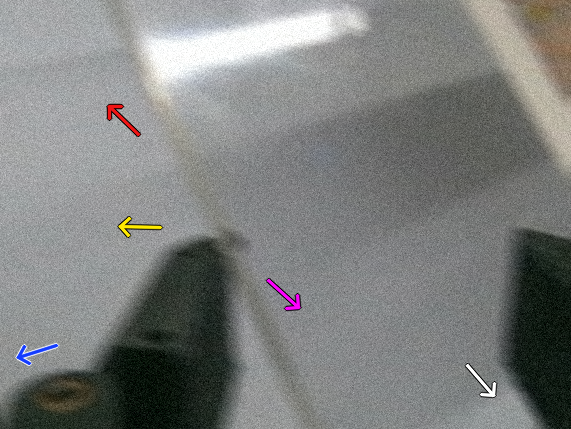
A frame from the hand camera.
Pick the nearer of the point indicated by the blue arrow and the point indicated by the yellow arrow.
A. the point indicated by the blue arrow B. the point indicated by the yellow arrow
A.
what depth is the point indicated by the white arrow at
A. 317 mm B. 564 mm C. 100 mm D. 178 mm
D.
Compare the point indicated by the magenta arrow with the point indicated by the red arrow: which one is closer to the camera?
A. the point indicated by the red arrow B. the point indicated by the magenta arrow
B.
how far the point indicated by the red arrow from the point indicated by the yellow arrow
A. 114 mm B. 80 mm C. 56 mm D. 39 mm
C.
